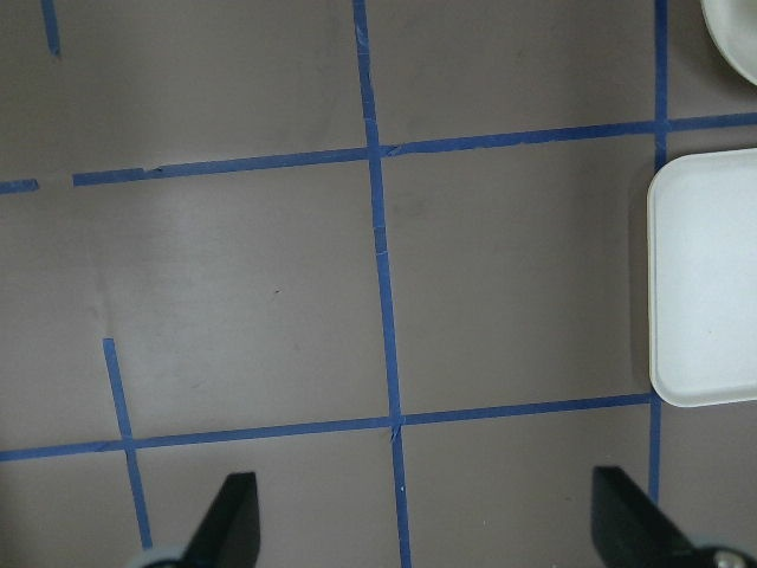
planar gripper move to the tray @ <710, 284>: 27.3 cm right, 2.5 cm up
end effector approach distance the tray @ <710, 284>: 32.6 cm
